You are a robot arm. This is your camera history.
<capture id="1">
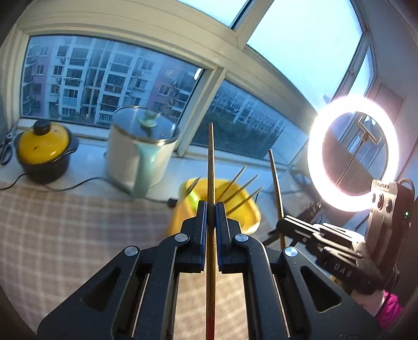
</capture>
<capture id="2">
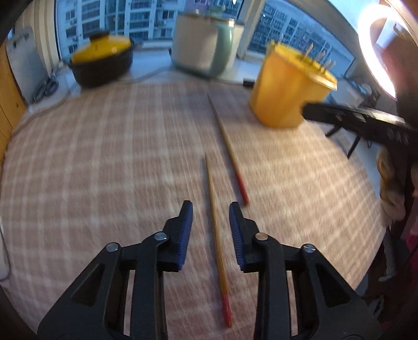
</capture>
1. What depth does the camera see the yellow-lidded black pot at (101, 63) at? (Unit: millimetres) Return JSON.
{"result_mm": 209}
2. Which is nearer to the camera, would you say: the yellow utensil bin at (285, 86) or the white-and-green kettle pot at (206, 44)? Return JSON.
{"result": "yellow utensil bin"}
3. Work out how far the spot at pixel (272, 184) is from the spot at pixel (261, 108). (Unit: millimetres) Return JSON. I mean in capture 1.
{"result_mm": 372}
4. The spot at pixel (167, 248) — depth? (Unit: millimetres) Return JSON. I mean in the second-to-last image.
{"result_mm": 69}
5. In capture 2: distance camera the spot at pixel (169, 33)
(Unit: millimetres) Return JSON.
{"result_mm": 386}
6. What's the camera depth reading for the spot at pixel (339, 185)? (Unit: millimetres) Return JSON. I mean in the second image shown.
{"result_mm": 255}
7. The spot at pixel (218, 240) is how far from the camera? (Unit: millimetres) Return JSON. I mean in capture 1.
{"result_mm": 80}
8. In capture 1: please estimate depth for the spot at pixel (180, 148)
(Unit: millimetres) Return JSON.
{"result_mm": 570}
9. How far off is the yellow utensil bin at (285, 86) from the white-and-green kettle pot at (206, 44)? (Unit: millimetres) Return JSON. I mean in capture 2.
{"result_mm": 192}
